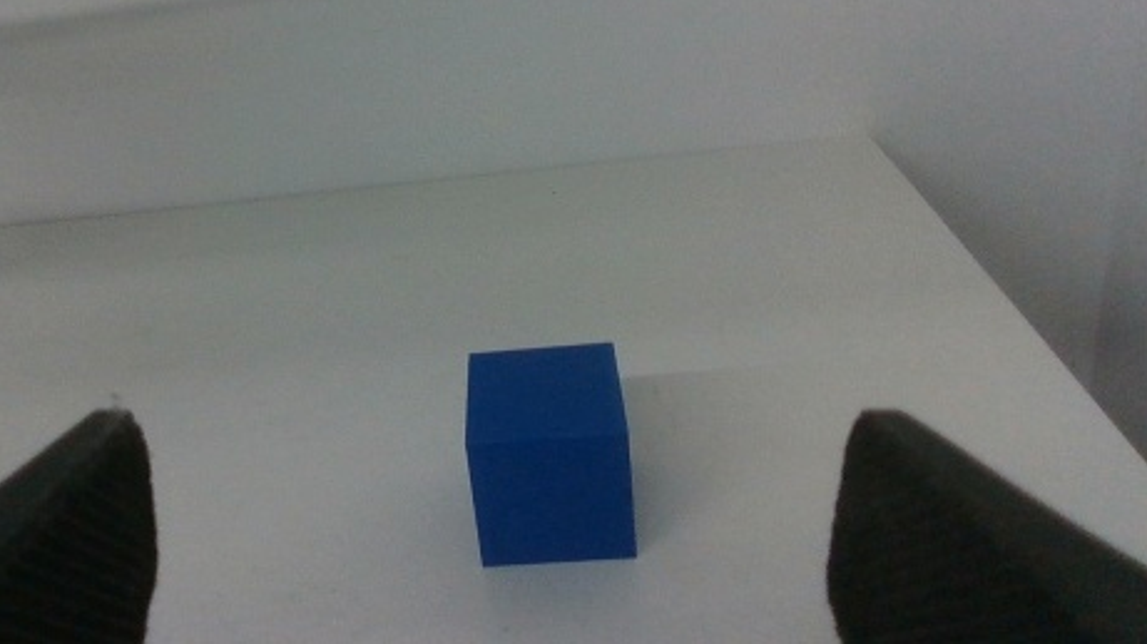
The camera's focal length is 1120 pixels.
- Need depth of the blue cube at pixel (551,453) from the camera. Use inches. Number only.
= 13.3
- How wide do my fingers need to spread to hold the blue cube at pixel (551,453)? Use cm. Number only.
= 4.8
